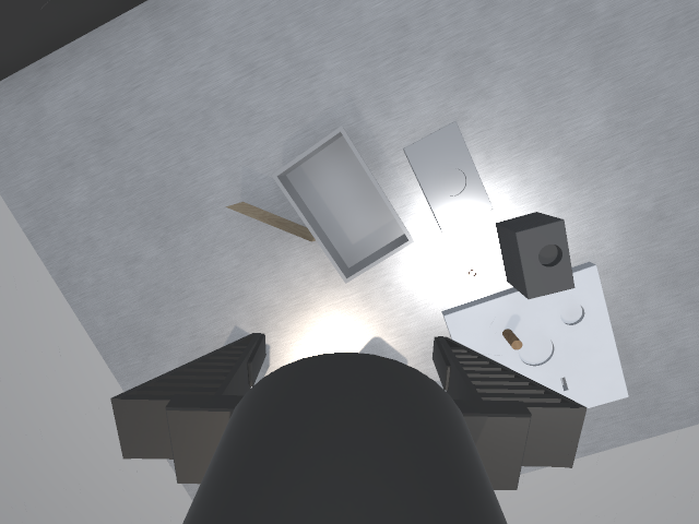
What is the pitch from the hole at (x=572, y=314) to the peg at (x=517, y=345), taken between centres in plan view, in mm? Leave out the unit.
79
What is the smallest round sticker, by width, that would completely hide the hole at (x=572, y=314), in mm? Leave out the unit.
28
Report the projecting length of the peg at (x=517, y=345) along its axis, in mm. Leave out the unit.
31
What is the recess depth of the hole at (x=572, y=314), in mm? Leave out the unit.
5
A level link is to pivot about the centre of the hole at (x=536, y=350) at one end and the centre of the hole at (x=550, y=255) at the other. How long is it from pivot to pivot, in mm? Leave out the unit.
135
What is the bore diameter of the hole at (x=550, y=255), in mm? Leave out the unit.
24
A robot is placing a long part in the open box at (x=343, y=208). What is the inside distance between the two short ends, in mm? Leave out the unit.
133
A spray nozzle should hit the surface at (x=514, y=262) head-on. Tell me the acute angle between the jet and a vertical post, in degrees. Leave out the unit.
90
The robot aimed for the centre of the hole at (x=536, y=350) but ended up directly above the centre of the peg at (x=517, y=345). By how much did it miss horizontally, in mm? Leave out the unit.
44
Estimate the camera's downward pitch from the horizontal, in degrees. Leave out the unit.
75
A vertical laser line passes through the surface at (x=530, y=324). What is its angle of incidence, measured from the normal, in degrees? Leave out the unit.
0
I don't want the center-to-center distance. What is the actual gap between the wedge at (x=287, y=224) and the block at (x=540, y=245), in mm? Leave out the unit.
210
